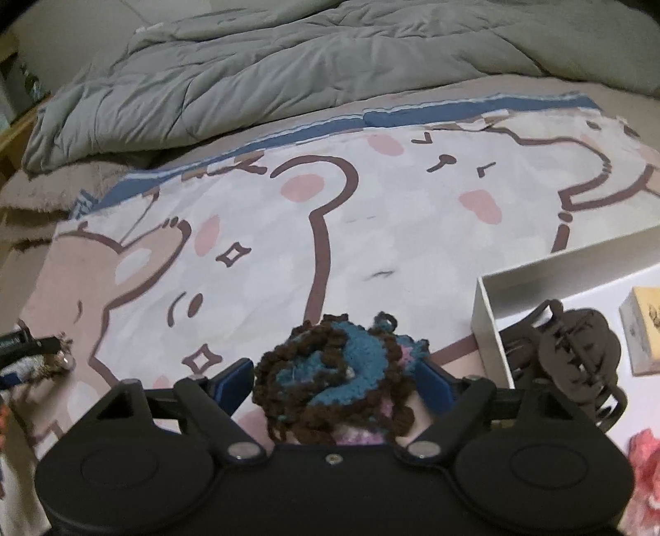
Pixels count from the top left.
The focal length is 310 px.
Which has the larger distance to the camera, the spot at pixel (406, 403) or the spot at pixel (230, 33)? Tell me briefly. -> The spot at pixel (230, 33), I'd say.
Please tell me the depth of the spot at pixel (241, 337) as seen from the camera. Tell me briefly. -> Somewhere near 212 millimeters.
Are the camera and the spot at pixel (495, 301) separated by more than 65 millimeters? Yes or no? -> yes
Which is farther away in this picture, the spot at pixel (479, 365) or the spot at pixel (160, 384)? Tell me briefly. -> The spot at pixel (160, 384), by depth.
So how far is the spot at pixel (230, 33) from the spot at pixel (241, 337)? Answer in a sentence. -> I'd say 778 millimeters.
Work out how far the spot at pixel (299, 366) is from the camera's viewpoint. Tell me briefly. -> 129 millimeters or so.
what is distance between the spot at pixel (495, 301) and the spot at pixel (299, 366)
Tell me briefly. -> Best guess: 112 millimeters.
